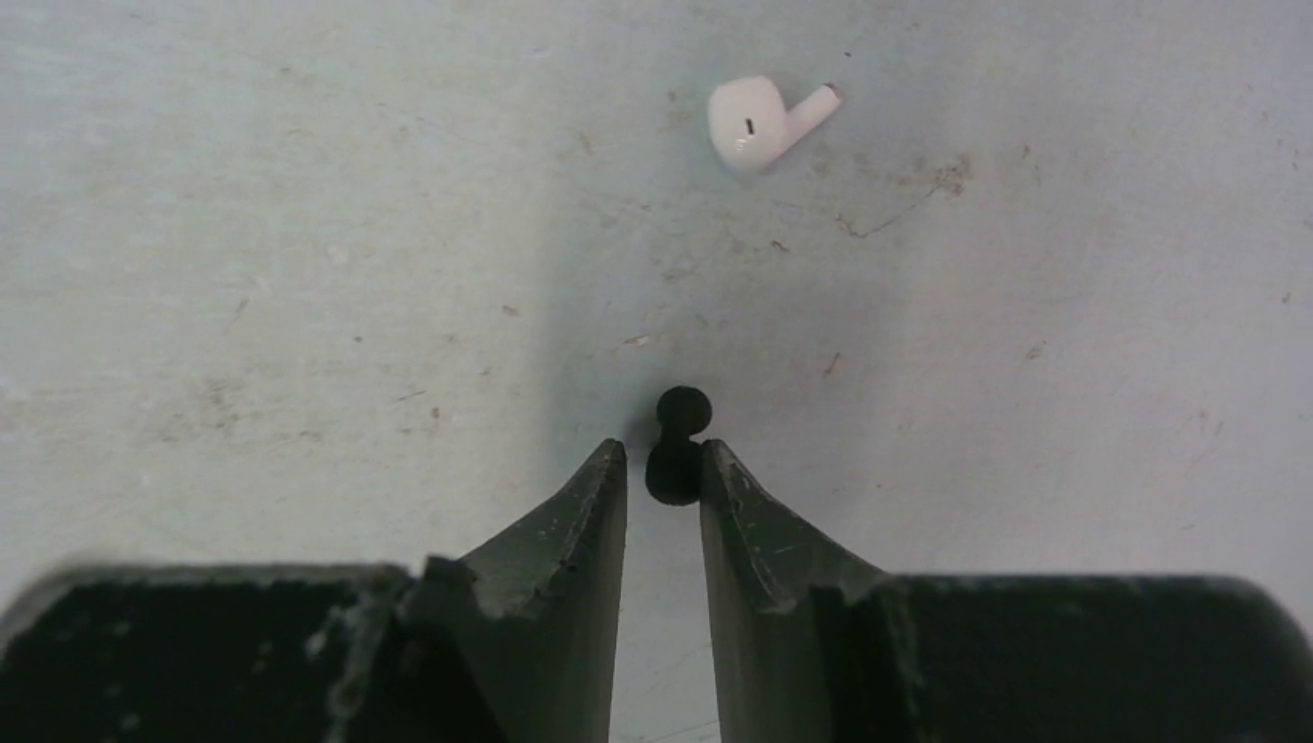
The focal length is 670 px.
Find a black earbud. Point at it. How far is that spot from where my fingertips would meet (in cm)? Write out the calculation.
Where the fingertips would meet: pixel (658, 452), depth: about 14.9 cm
Black earbud: pixel (672, 479), depth: about 15.8 cm
Forward = object depth - fingertip depth = 15.8 - 14.9 = 0.9 cm
Right of the fingertips: about 0.3 cm
Down from the fingertips: about 0.7 cm
Total distance = sqrt(forward^2 + right^2 + down^2) = sqrt(0.9^2 + 0.3^2 + 0.7^2) = 1.2 cm
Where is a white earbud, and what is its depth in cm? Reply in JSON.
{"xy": [759, 130], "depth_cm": 12.7}
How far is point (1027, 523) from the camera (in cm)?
23.9
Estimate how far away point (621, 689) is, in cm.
18.7
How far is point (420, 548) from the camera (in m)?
0.146
